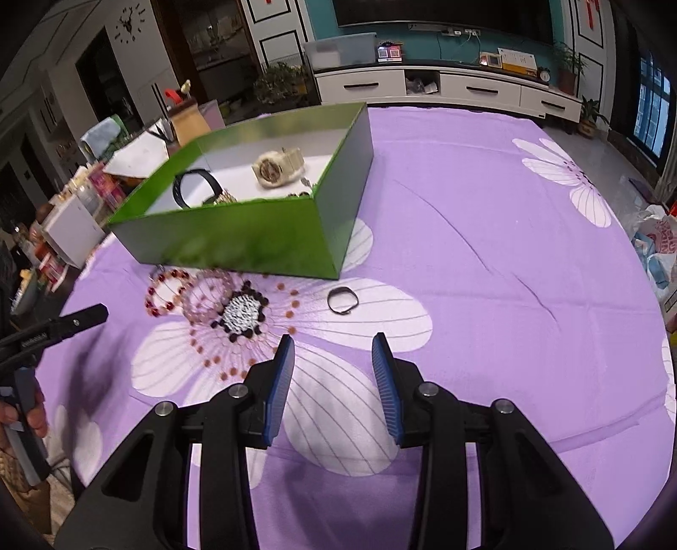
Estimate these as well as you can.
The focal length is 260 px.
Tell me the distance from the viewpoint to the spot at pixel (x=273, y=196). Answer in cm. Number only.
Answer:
28.7
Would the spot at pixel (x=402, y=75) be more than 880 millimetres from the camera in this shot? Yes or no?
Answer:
Yes
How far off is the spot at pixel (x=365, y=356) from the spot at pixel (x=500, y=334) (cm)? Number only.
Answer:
9.0
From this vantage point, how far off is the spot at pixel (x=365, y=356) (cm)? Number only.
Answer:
15.5
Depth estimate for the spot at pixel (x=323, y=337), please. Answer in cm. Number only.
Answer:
16.8
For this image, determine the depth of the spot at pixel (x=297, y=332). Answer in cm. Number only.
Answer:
17.4
